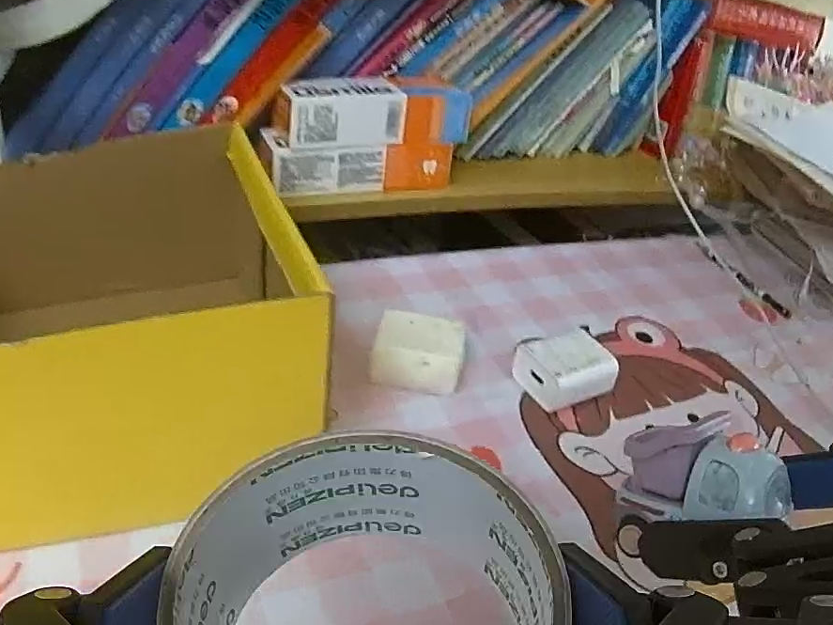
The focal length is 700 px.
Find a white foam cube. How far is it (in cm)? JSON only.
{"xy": [419, 350], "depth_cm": 39.9}
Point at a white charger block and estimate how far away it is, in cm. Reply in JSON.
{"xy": [564, 373], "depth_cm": 39.7}
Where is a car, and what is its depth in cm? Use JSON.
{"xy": [715, 481], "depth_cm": 19.3}
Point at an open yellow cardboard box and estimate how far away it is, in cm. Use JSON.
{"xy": [57, 425], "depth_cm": 26.4}
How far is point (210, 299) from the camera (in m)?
0.47
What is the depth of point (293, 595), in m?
0.30
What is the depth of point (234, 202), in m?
0.45
